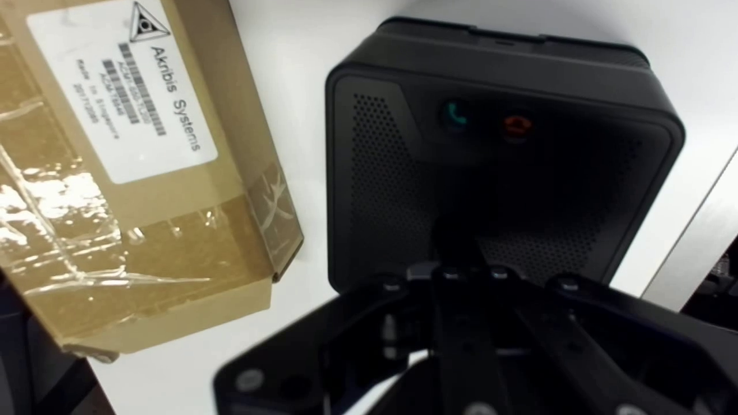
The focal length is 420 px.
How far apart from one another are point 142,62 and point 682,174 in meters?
0.25

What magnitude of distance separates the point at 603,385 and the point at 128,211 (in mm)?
210

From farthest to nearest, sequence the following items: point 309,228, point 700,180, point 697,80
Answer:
1. point 309,228
2. point 700,180
3. point 697,80

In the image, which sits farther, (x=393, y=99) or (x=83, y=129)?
(x=83, y=129)

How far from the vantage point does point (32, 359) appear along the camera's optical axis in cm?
87.7

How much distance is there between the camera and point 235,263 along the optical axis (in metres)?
0.24

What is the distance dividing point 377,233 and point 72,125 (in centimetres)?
14.0

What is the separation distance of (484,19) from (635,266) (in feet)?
0.53

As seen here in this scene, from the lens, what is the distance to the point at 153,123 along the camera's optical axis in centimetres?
19.1

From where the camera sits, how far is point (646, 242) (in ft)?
0.75

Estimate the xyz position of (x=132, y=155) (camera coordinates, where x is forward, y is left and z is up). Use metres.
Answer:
(0.196, 0.111, 0.024)

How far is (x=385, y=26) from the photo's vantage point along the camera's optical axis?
188 millimetres

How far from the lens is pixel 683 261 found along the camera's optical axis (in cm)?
22.9

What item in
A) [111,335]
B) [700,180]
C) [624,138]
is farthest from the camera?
[111,335]

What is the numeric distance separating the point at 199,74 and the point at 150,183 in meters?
0.06

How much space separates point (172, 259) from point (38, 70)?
0.339 feet

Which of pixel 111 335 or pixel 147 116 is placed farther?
pixel 111 335

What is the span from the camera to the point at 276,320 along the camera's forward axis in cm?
37.1

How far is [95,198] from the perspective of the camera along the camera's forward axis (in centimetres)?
20.1

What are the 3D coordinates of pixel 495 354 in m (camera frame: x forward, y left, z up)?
(0.087, -0.025, -0.030)

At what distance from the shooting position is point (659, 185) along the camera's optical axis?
13.9 centimetres

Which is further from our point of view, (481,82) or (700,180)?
(700,180)

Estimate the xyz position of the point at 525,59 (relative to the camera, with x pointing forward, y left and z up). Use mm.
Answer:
(155, -56, 55)
